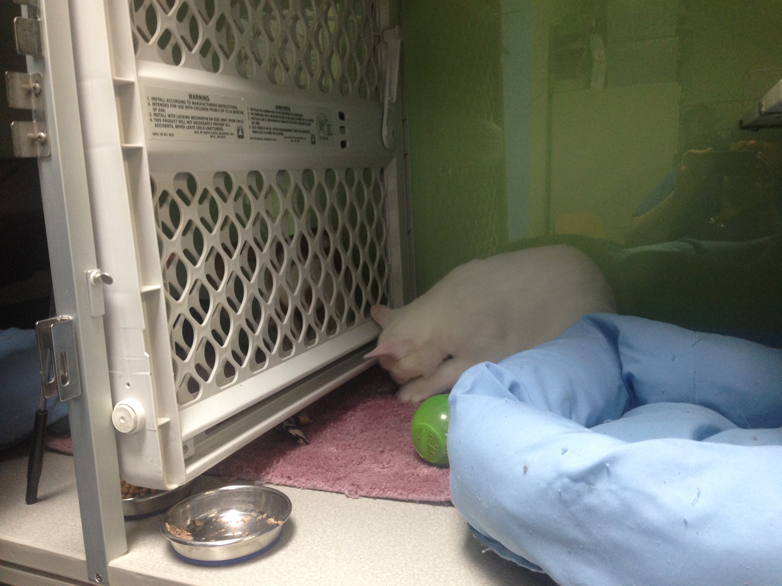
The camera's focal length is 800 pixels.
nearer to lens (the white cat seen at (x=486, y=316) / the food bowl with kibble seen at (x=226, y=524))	food bowl with kibble
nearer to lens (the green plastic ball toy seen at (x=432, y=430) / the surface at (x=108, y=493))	surface at (x=108, y=493)
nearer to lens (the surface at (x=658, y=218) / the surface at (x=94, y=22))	surface at (x=94, y=22)
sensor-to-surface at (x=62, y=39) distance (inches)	30
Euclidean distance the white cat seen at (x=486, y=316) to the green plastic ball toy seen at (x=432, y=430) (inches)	11
